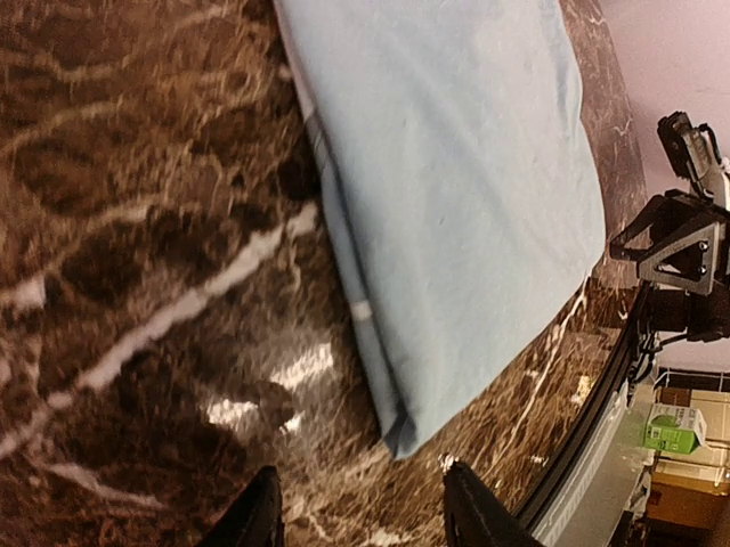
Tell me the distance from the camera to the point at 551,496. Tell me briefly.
Depth: 0.251 m.
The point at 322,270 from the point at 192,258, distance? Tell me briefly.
Around 0.040 m.
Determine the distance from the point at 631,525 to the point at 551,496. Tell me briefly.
Looks like 0.598 m.
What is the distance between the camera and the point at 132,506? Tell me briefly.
Around 0.078 m.
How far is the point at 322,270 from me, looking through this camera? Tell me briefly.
Roughly 0.118 m.
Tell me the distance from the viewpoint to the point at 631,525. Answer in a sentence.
The depth is 0.540 m.
